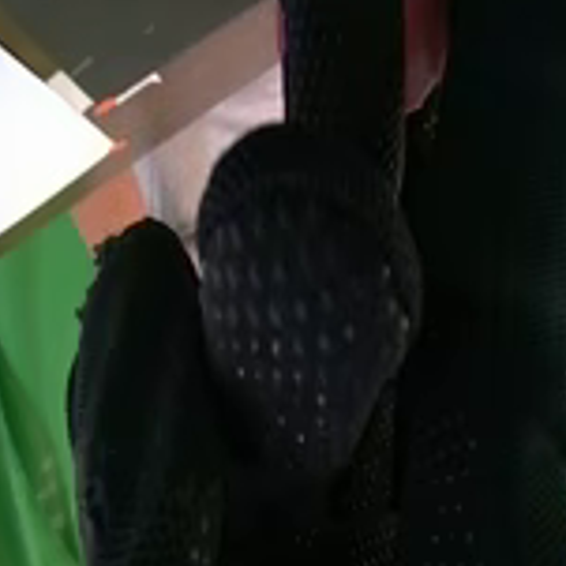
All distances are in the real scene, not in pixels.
Between point x=13, y=174 and point x=140, y=95, how far is it?
=> 6.9 centimeters
Tell me the distance from the viewpoint to point x=46, y=1.
=> 13.5 centimeters
distance point x=46, y=1 and point x=121, y=76
=> 7.0 centimeters
Camera-to-point x=20, y=125 range?
=> 18.7 centimeters
Compute the depth of point x=13, y=174 in camera coordinates.
=> 22.4 centimeters
If I'm looking through this camera, how far away is point x=140, y=95?
=> 23.3 centimeters
